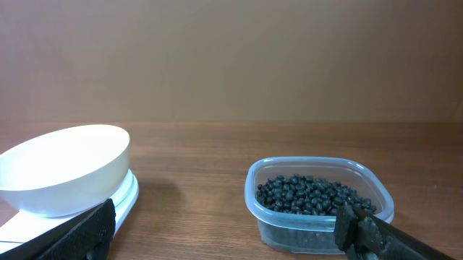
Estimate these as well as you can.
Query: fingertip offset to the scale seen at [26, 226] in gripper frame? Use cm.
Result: 26.5 cm to the left / 17.0 cm down / 15.0 cm forward
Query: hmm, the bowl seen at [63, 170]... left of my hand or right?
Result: Left
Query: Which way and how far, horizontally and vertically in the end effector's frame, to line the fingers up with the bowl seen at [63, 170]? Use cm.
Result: 26.7 cm to the left / 14.2 cm down
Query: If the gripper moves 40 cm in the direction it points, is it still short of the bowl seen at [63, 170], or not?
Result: No
